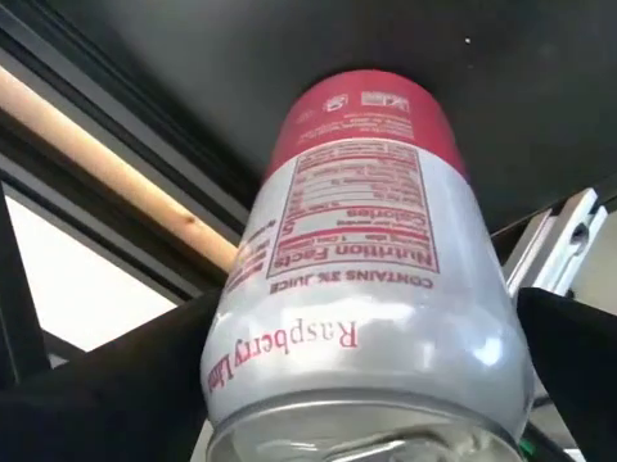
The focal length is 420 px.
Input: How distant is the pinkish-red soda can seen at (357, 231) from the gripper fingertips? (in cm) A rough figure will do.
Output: I'd put it at 4 cm.
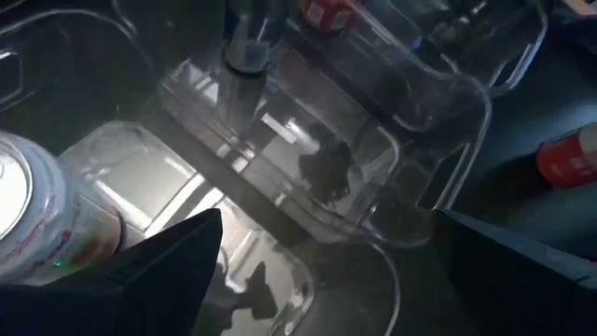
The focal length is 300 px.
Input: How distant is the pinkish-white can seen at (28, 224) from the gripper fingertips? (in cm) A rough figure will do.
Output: I'd put it at 12 cm.
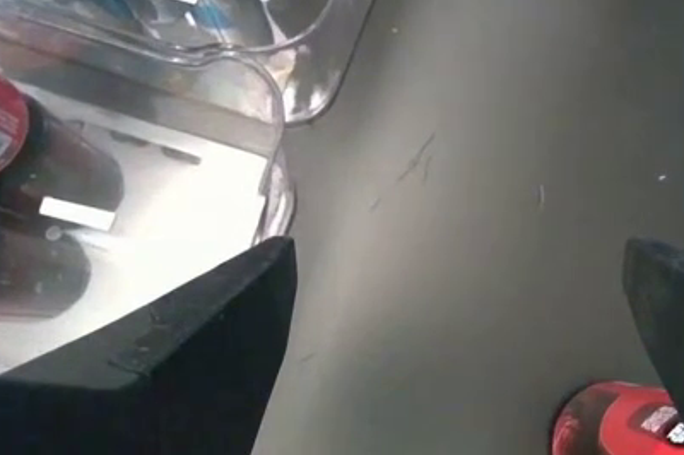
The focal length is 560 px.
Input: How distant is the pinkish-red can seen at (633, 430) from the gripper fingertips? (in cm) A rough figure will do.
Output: I'd put it at 13 cm.
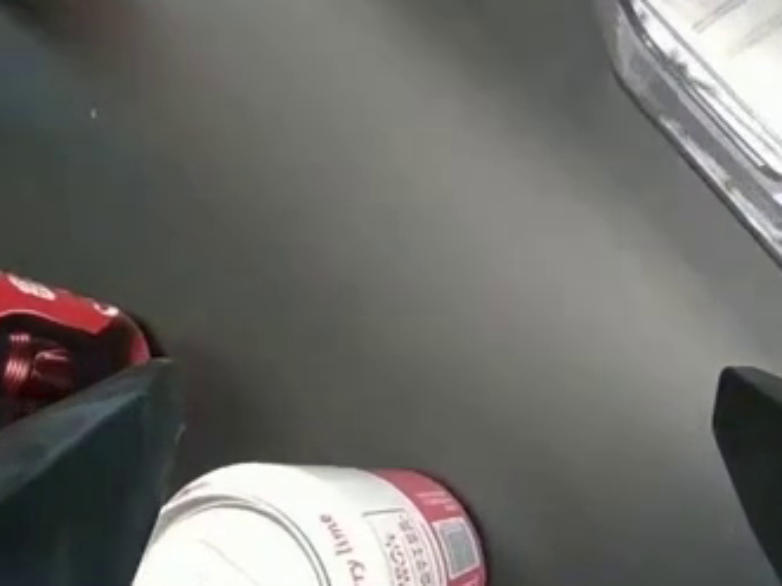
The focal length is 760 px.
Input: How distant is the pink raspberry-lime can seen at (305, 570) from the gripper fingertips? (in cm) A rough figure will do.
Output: I'd put it at 7 cm.
